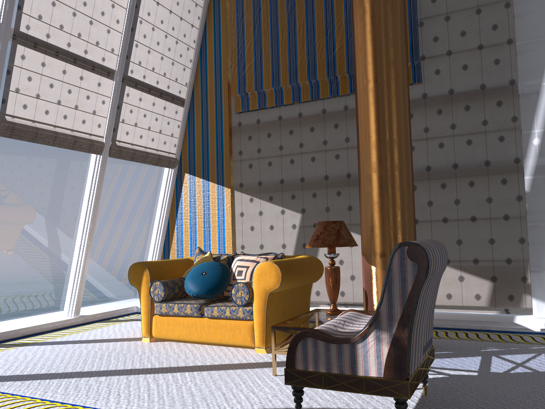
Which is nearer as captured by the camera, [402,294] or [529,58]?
[402,294]

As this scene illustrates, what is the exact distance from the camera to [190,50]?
7.12 m

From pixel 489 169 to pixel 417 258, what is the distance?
368cm

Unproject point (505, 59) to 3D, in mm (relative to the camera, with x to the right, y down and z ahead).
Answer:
(2566, -1719, 5429)

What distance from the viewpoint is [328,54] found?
6218 millimetres

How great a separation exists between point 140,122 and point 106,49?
1066 mm

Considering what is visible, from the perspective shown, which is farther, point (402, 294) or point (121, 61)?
point (121, 61)

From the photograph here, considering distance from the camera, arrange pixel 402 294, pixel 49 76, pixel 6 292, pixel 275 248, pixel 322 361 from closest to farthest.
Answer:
pixel 402 294 → pixel 322 361 → pixel 49 76 → pixel 275 248 → pixel 6 292

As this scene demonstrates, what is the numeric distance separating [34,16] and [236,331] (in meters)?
3.83

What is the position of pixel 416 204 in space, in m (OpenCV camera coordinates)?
(1.65, -0.06, 5.79)

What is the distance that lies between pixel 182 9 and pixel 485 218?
5.00 meters

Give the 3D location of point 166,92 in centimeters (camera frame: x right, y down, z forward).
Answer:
(-168, -170, 685)

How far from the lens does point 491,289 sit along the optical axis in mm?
5391

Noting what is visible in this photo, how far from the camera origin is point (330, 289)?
12.9ft

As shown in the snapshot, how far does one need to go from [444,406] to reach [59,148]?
28.9m

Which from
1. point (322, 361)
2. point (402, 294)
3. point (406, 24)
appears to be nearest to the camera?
point (402, 294)

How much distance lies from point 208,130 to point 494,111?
3.95 m

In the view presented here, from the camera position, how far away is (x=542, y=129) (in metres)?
5.10

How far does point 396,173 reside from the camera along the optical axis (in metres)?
4.15

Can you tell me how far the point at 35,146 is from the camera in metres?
26.7

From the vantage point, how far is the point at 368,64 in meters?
4.27

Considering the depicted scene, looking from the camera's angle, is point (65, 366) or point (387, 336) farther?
point (65, 366)

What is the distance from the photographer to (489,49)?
5509mm
